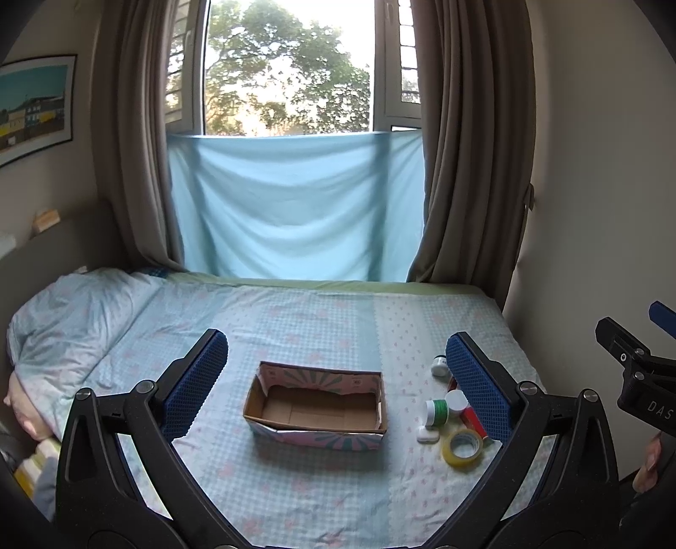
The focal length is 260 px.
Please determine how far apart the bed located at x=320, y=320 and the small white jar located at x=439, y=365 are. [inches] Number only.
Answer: 17.3
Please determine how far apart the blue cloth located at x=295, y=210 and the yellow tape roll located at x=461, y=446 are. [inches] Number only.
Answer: 44.7
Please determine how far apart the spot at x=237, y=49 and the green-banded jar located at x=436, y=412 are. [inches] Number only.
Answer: 63.9
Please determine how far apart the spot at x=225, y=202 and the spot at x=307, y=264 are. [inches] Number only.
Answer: 20.9
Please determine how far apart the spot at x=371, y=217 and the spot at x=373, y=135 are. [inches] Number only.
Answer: 15.1
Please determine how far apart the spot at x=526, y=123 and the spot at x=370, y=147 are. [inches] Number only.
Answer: 27.7
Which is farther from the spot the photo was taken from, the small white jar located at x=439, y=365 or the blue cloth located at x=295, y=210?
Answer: blue cloth
